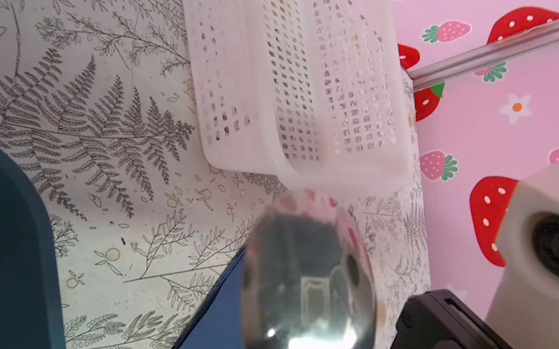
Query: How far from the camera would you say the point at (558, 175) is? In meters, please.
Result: 0.096
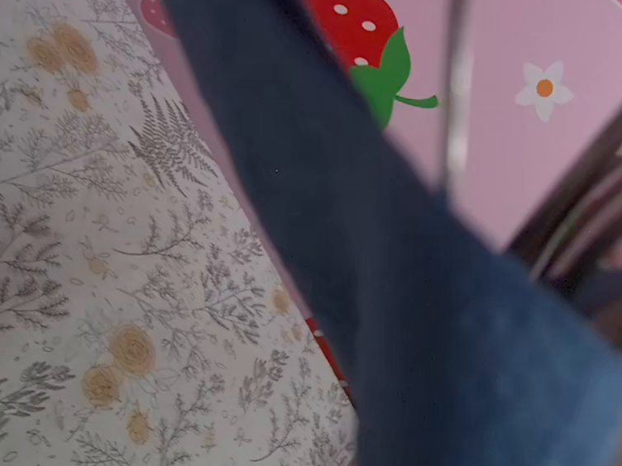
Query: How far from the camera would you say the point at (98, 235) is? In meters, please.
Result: 0.491
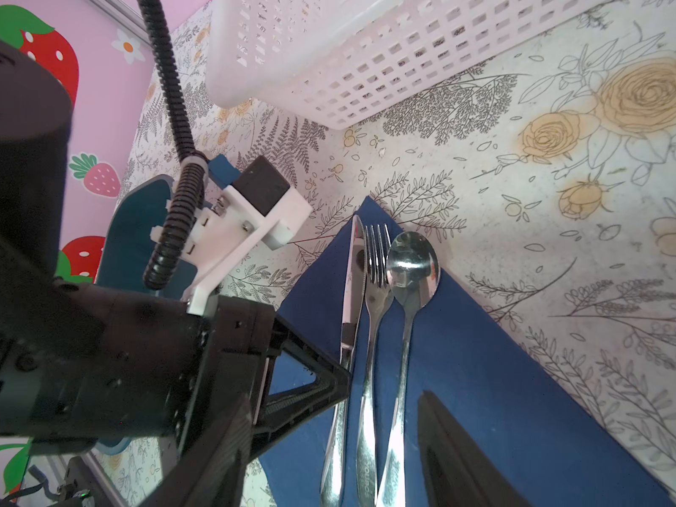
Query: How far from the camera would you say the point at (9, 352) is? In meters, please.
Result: 0.092
